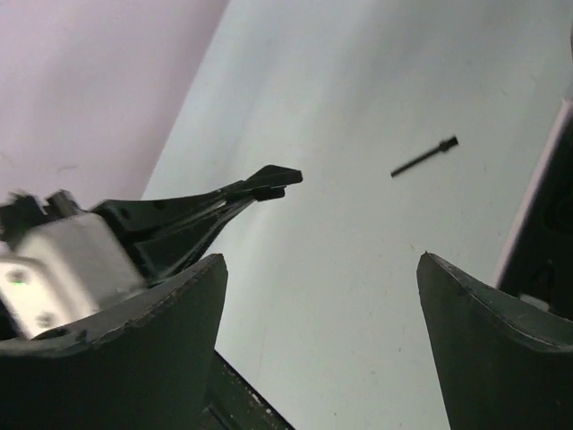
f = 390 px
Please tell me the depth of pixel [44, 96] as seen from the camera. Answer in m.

I'd estimate 0.677 metres.

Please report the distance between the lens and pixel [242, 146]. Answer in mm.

Close to 619 millimetres.

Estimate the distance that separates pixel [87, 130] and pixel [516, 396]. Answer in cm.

About 80.3 centimetres, straight-line.

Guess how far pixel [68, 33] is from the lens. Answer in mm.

Its depth is about 667 millimetres.

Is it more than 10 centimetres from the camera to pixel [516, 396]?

no

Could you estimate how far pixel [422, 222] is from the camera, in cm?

I'd say 39.5 centimetres.

